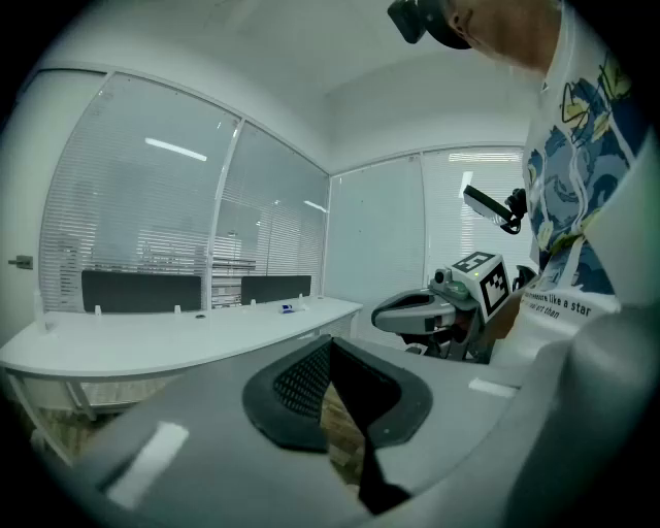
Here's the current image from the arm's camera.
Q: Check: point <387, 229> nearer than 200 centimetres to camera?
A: yes
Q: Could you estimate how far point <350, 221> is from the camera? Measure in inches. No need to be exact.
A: approximately 68 inches
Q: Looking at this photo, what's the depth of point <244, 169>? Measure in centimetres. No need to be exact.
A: approximately 107 centimetres
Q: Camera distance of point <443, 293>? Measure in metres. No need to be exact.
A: approximately 0.19 metres
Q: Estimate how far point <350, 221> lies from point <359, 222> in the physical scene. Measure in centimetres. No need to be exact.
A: approximately 12 centimetres
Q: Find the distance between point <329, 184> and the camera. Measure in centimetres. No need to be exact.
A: approximately 191 centimetres
